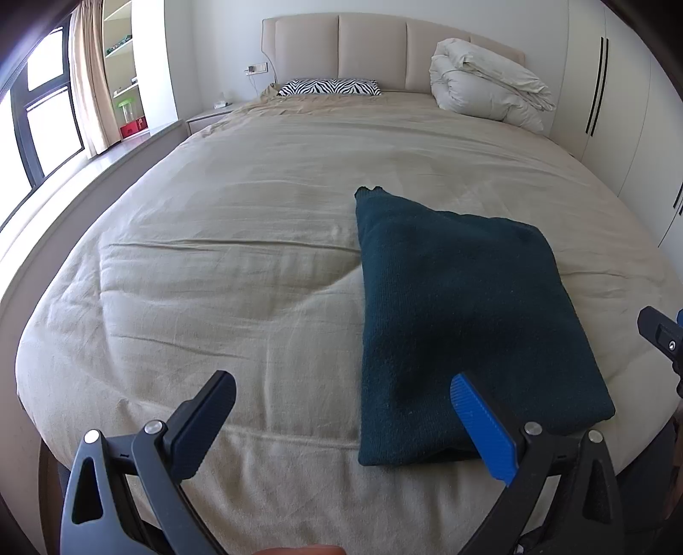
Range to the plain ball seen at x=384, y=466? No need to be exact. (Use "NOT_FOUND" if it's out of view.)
NOT_FOUND

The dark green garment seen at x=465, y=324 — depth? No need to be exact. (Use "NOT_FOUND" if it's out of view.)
17cm

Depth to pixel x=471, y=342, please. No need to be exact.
16cm

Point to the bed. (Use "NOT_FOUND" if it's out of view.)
x=238, y=273

